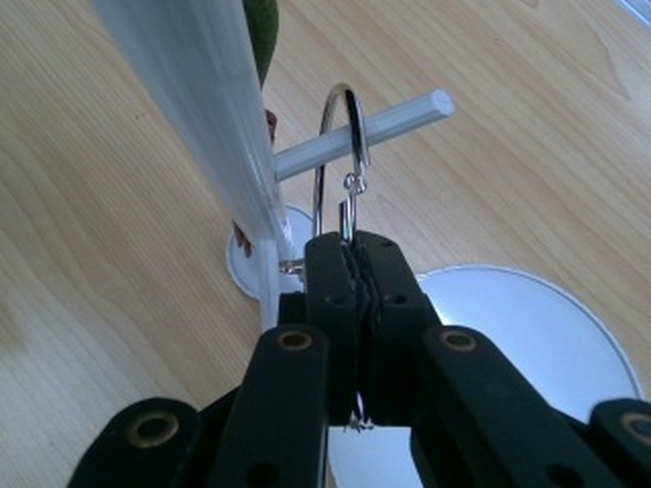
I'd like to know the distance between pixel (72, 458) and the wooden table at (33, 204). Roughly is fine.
Straight line: 153 mm.

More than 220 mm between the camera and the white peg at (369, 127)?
No

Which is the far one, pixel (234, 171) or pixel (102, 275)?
It would be pixel (102, 275).

